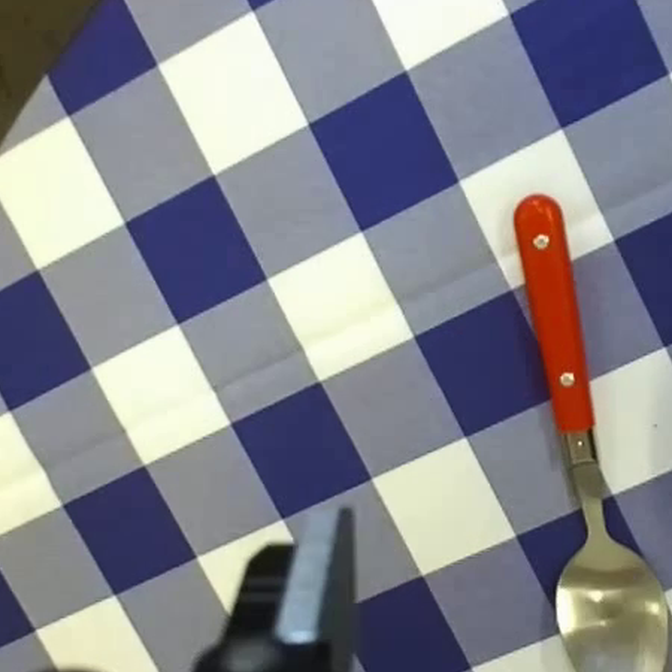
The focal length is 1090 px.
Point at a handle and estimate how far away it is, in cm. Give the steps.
Location: (538, 212)
Edges: (533, 196), (577, 430)
Size in the image = sqrt((577 - 533)^2 + (430 - 196)^2) = 238 px
Real size: about 8.5 cm
Depth = focal length * real size / size in the image = 1090 * 8.5 / 238 = 38.9 cm
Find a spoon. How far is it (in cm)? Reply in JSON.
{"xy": [611, 605], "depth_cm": 41.4}
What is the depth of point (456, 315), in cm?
40.5
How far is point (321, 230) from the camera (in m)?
0.406
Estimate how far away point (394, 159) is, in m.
0.396
